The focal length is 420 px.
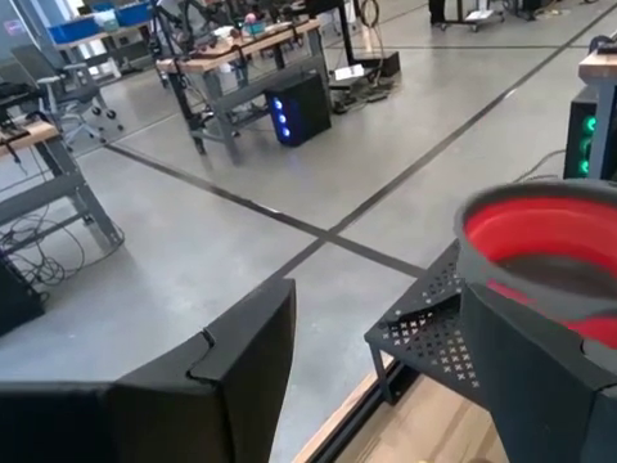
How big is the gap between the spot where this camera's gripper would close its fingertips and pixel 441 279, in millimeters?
458

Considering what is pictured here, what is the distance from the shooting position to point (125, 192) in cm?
378.3

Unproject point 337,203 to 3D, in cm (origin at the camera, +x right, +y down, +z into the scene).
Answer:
(19.8, -18.2, 274.7)

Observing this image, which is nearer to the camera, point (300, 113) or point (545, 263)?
point (545, 263)

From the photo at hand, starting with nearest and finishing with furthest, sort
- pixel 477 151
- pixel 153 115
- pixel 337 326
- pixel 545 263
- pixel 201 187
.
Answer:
1. pixel 545 263
2. pixel 337 326
3. pixel 477 151
4. pixel 201 187
5. pixel 153 115

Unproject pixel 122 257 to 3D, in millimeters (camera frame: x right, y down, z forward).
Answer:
(-1227, 176, 2875)

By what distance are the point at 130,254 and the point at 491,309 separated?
3073 mm

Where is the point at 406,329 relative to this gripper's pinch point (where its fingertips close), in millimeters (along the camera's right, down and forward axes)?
(100, 99, 384)

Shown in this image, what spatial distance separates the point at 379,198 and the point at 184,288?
51.74 inches

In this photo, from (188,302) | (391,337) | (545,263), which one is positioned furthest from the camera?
(188,302)

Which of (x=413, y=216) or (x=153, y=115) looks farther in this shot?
(x=153, y=115)

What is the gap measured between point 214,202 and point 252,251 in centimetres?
85.2

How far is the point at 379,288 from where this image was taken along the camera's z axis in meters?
2.017

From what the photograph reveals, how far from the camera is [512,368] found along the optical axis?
7.8cm

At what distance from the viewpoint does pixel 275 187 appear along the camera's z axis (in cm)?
314.7

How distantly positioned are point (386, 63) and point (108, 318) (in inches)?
145.48

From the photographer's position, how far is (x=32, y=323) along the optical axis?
2.527 metres

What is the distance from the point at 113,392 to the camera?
36 mm

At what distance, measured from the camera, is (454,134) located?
3225 millimetres

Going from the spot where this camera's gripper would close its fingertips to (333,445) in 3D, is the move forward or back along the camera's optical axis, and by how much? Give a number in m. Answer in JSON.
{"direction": "forward", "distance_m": 0.447}

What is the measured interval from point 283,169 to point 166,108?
2.691 meters

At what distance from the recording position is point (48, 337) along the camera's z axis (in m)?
2.381

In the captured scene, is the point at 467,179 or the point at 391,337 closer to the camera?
the point at 391,337

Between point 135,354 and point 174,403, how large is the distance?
7.515 feet

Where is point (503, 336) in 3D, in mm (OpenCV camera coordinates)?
(40, 21, 81)

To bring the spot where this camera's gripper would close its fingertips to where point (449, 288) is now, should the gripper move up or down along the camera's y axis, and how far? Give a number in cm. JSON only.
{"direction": "down", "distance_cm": 5.3}

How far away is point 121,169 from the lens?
4258mm
